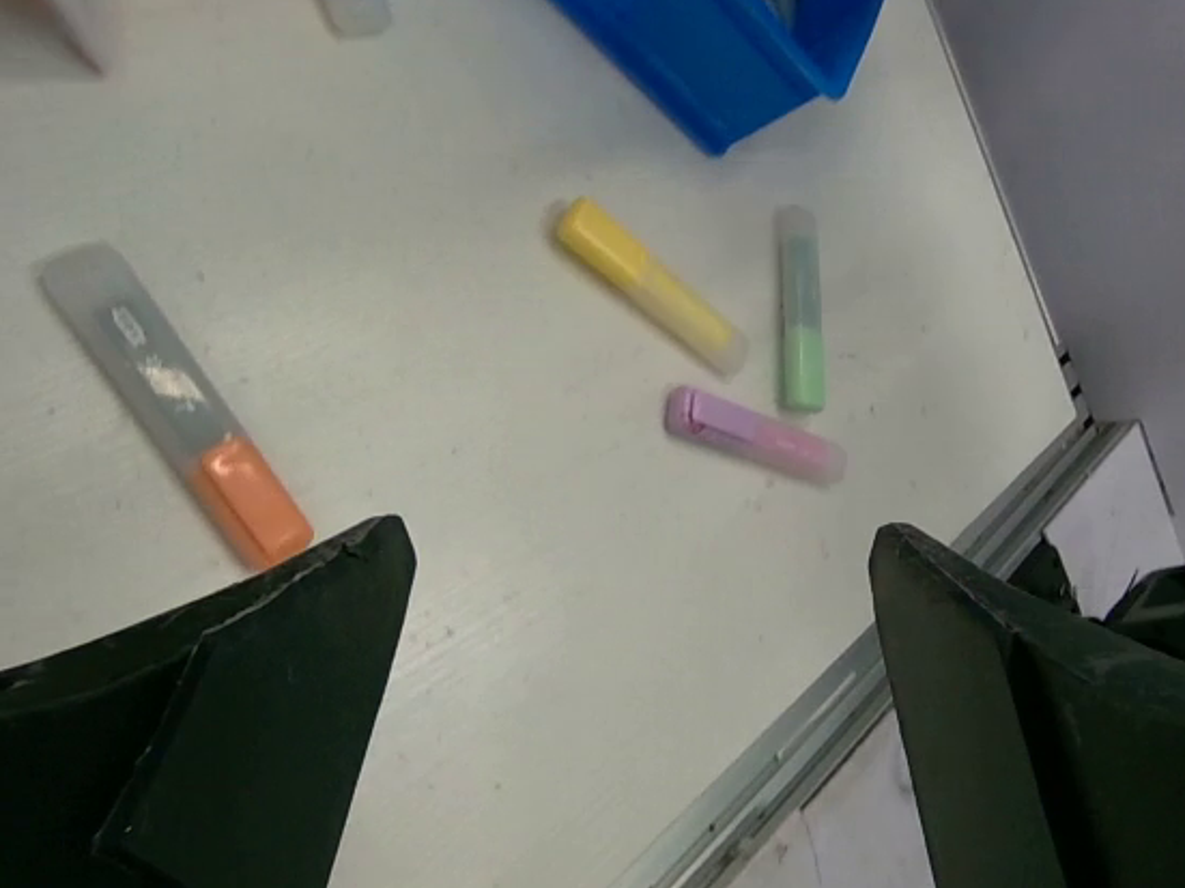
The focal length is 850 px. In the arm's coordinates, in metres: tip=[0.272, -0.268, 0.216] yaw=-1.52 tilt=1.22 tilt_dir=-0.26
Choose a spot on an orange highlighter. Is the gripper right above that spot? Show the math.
Orange highlighter: pixel (93, 287)
Spot straight below the gripper: (306, 586)
Gap right in the picture ≈ -0.077 m
Gap up in the picture ≈ 0.091 m
Picture right, in the arm's axes = (cos(yaw), sin(yaw)) = (cos(-1.52), sin(-1.52)) = (0.051, -0.999)
Picture up, in the arm's axes = (-sin(yaw), cos(yaw)) = (0.999, 0.051)
Move = gap right × picture right + gap up × picture up = -0.077 × (0.051, -0.999) + 0.091 × (0.999, 0.051) = (0.087, 0.082) m
New position = tip + move = (0.272, -0.268) + (0.087, 0.082) = (0.359, -0.186) m
Length of the move = √(0.087² + 0.082²) = 0.120 m
Lined up (within 0.02 m)? 0.120 ≥ 0.02, so no
